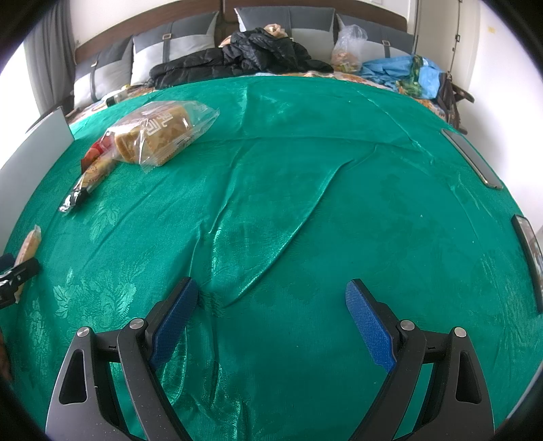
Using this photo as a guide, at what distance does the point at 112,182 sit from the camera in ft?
0.604

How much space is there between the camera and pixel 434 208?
155 millimetres

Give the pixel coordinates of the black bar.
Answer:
(87,183)

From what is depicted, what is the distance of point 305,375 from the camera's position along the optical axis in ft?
0.284

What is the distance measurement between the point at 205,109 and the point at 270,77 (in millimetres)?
314

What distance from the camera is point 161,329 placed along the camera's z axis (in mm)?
67

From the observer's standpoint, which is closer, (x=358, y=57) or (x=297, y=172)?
(x=297, y=172)

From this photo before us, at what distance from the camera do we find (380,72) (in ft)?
2.779

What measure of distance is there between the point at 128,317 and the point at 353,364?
137mm

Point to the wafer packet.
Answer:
(29,244)

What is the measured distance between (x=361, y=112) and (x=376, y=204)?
0.217 meters

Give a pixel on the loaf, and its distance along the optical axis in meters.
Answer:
(160, 131), 0.162 meters

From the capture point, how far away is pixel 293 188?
6.59 inches

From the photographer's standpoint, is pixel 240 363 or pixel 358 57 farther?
pixel 358 57

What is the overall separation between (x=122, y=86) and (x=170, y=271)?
148.9cm

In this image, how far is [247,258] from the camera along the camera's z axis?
0.425 ft

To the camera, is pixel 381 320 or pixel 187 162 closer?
pixel 381 320

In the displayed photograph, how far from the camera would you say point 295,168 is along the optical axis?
0.183 metres

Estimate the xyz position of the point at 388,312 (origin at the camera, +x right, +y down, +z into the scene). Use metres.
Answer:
(0.053, 0.039, 0.077)

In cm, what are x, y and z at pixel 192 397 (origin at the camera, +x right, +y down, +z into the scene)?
(-4.1, 9.1, 7.7)
